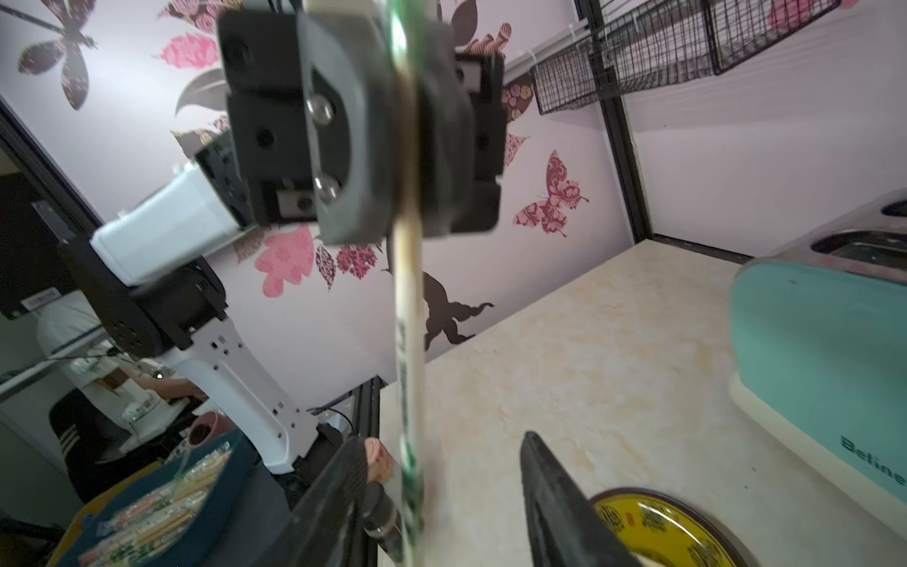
Question: how far ahead along the gripper direction is the teal toaster at (810, 342)
[A] 141 millimeters [B] 65 millimeters [C] 96 millimeters
Answer: A

Question: How far left/right must the TCP travel to sit in line with the teal toaster at (810, 342)?
[A] 291 millimeters right [B] 291 millimeters left
Answer: A

